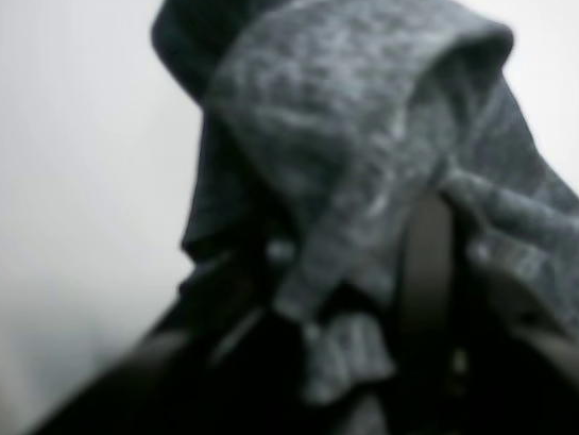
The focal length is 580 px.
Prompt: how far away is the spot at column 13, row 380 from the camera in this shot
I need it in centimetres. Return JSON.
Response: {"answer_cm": 21.4}

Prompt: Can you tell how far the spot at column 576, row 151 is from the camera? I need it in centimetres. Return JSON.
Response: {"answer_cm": 24.2}

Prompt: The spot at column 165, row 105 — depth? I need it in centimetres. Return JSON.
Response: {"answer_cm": 24.6}

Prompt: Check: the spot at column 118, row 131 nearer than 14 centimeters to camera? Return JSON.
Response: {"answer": false}

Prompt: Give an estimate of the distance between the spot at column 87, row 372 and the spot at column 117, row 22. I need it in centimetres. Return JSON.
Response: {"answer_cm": 14.3}

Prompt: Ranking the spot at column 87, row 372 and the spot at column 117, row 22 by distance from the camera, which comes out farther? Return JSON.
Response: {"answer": "spot at column 117, row 22"}

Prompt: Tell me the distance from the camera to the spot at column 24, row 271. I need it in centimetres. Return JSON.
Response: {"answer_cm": 22.6}

